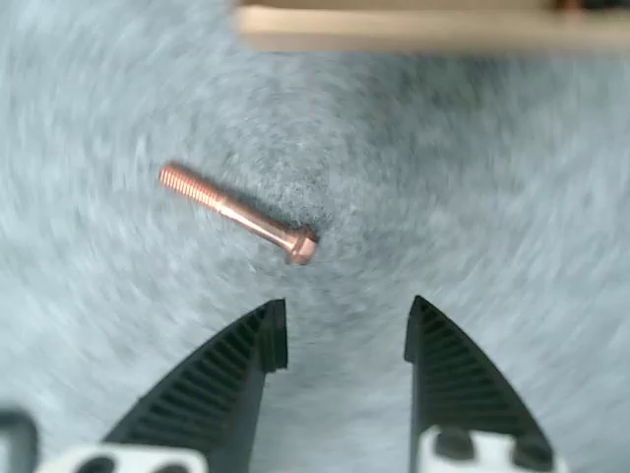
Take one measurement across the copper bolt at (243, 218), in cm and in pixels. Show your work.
Physical size: about 7.7 cm
Endpoints: (160, 176), (312, 253)
Size in the image = sqrt((312 - 160)^2 + (253 - 176)^2) = 170 px
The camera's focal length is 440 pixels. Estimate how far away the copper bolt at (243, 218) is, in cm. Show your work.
Depth = focal length * physical size / size in the image = 440 * 7.7 / 170 = 19.9 cm
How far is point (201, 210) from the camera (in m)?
0.205
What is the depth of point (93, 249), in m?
0.208
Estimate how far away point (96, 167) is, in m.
0.196
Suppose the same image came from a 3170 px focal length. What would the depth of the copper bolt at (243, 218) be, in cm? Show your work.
Depth = focal length * physical size / size in the image = 3170 * 7.7 / 170 = 143.6 cm
